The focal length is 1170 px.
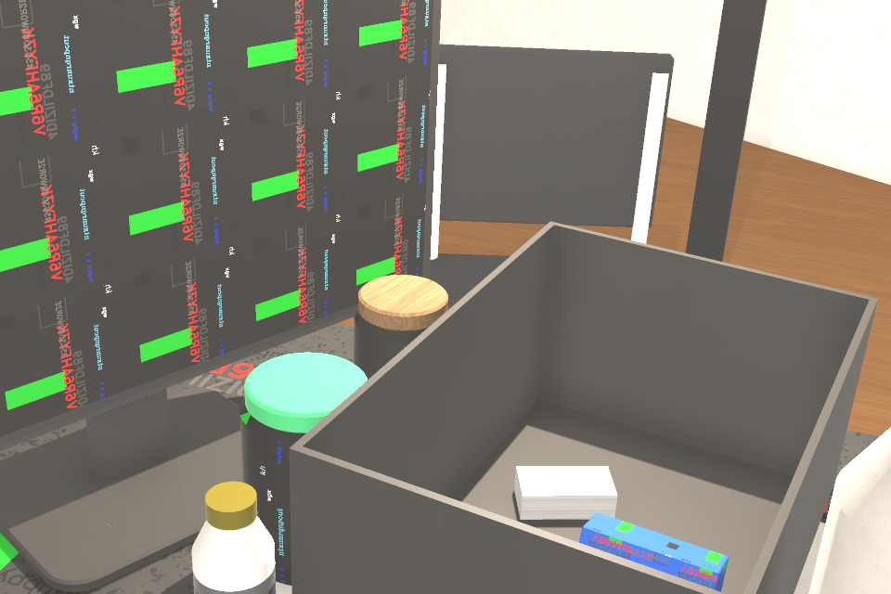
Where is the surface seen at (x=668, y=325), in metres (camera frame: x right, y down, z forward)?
(0.179, 0.023, 0.940)

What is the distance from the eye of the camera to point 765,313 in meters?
0.898

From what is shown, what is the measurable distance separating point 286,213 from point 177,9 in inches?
7.33

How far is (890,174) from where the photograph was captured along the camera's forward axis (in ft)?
12.747

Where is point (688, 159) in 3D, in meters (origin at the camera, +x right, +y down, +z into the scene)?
(0.836, -0.475, 4.034)

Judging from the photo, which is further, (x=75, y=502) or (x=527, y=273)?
(x=527, y=273)

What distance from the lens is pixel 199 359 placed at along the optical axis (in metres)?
0.887

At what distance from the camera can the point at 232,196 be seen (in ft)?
2.798

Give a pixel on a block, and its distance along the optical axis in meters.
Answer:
(564, 492), 0.872 meters

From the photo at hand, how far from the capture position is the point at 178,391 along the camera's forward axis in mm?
1020

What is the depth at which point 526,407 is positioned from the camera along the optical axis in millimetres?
1006

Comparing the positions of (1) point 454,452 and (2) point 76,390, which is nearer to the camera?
(2) point 76,390

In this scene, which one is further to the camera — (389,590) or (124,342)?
(124,342)

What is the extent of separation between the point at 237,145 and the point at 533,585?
0.397 m

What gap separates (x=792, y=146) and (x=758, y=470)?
3372mm

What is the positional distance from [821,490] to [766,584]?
23.8 cm

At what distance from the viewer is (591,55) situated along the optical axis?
198.3cm

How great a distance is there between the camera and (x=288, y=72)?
847 millimetres
